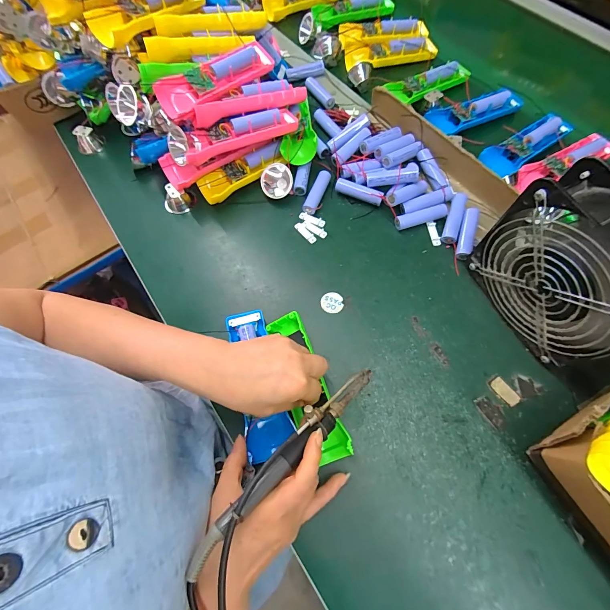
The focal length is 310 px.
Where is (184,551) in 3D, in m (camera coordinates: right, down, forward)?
(-0.081, 0.165, 0.211)

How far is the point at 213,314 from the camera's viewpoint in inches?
15.21

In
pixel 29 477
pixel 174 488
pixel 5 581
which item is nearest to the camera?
pixel 5 581

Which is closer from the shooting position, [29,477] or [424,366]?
[29,477]

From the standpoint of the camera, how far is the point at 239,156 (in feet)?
1.444

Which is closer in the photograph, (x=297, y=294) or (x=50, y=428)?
(x=50, y=428)

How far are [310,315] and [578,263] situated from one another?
9.99 inches

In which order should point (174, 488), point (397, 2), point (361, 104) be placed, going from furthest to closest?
point (397, 2) → point (361, 104) → point (174, 488)

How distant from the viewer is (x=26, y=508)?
0.159 meters

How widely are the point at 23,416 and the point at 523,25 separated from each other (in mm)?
1038

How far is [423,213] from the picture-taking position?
40.7cm

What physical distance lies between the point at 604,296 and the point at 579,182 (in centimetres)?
10.0

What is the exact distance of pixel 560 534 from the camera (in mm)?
282

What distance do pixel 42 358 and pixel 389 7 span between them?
0.791 meters

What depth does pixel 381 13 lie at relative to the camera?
0.590m

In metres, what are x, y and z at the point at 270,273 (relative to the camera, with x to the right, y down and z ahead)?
(-0.044, -0.041, 0.402)

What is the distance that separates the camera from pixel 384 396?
33.7 cm

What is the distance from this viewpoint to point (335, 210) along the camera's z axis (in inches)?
17.14

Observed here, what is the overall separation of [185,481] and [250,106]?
16.79 inches

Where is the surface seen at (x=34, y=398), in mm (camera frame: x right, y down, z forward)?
(-158, 54, 183)

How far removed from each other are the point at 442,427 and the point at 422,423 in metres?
0.020

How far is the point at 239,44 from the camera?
1.395ft
